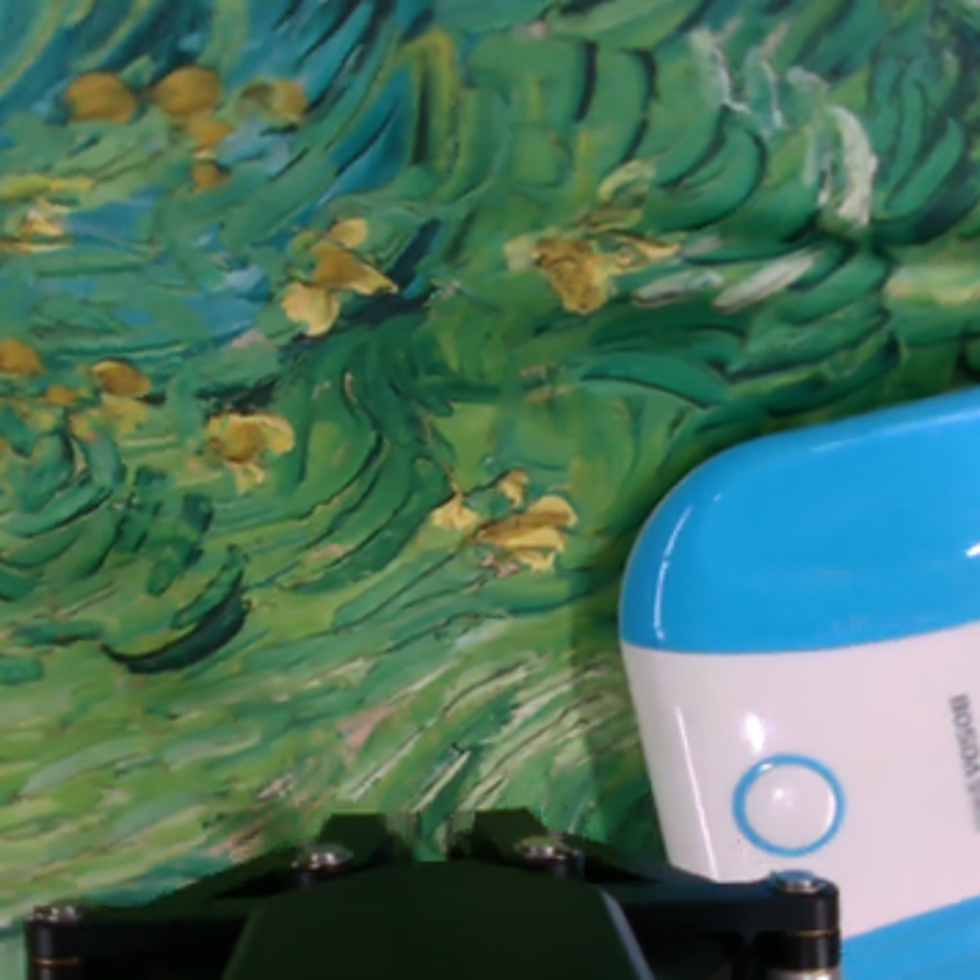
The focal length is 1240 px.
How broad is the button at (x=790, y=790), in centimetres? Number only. 2.6
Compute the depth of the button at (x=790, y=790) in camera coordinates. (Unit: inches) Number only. 12.3
